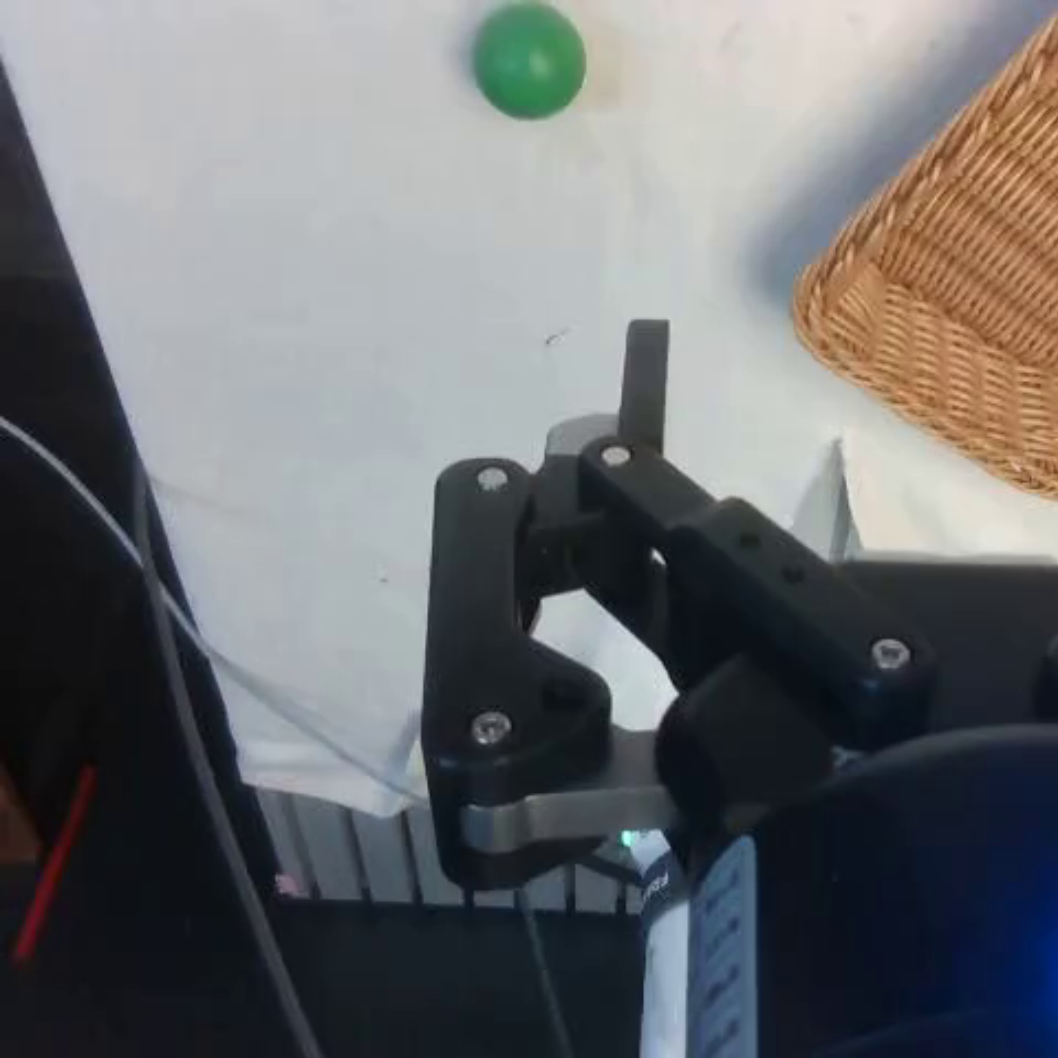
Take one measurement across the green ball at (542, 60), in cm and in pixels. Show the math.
Actual size ≈ 4.3 cm
Endpoints: (474, 60), (585, 60)
Size in pixels = 585 - 474 = 111 px
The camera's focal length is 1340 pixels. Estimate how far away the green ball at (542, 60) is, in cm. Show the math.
Distance from the camera = focal length × actual size / size in pixels = 1340 × 4.3 / 111 = 51.9 cm
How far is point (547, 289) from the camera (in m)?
0.637
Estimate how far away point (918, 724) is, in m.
0.134
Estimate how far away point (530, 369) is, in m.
0.671
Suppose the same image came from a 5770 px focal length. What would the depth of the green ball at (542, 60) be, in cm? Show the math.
Distance from the camera = focal length × actual size / size in pixels = 5770 × 4.3 / 111 = 223.5 cm
